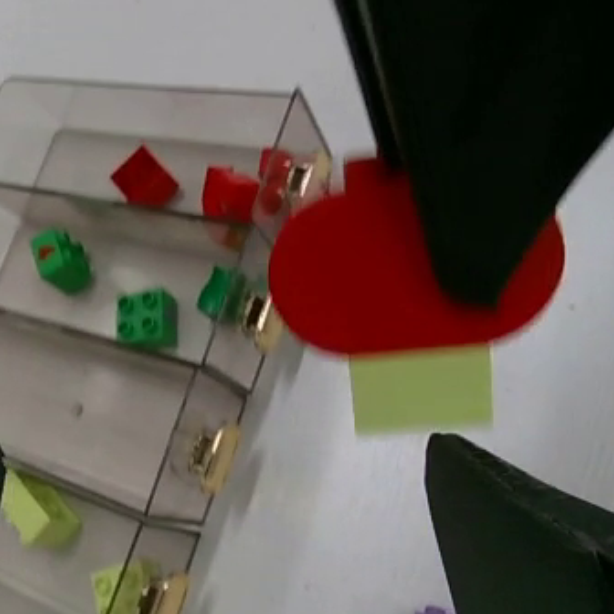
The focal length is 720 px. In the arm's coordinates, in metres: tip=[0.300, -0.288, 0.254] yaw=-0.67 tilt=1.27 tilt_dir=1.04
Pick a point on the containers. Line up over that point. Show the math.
Containers: at (11, 106)
Going straight down, the gripper lands at: (417, 556)
Error right in the picture ≈ -0.236 m
Error up in the picture ≈ 0.304 m
Picture right, in the arm's axes = (cos(yaw), sin(yaw)) = (cos(-0.67), sin(-0.67)) = (0.784, -0.621)
Picture up, in the arm's axes = (-sin(yaw), cos(yaw)) = (0.621, 0.784)
Move = error right × picture right + error up × picture up = -0.236 × (0.784, -0.621) + 0.304 × (0.621, 0.784) = (0.004, 0.385) m
New position = tip + move = (0.300, -0.288) + (0.004, 0.385) = (0.304, 0.097) m
Length of the move = √(0.004² + 0.385²) = 0.385 m
Lined up before the move (within 0.02 m)? 0.385 ≥ 0.02, so no
